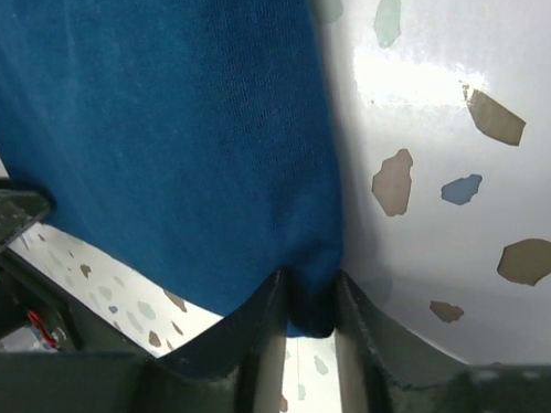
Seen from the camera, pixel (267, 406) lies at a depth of 100 millimetres.
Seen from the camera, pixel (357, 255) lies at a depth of 140 millimetres.
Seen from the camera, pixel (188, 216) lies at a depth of 168 millimetres.
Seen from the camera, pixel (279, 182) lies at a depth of 131 millimetres.
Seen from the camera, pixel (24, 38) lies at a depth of 180 millimetres.
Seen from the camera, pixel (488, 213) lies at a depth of 104 millimetres.
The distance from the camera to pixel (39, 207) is 248 millimetres.
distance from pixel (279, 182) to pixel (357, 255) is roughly 35 millimetres
